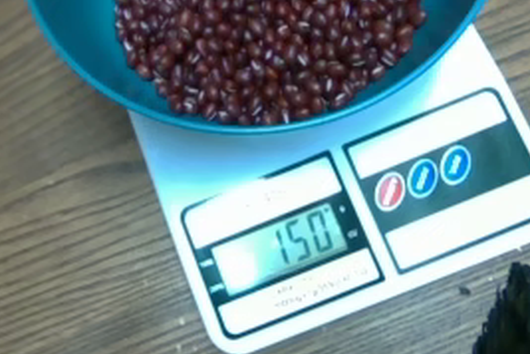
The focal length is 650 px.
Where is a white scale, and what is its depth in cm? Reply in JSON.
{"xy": [324, 215], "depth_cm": 26.4}
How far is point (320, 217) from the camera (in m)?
0.264
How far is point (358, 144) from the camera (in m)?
0.269
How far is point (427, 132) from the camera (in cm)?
26.7
